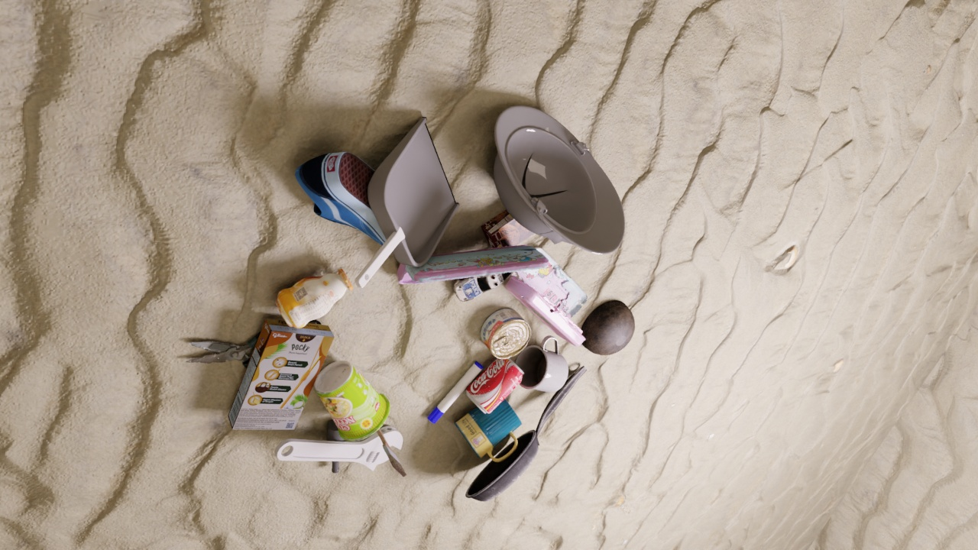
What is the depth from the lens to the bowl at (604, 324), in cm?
141.7
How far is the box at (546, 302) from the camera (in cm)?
127.2
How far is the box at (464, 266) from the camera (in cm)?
108.6
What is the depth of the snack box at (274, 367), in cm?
108.1
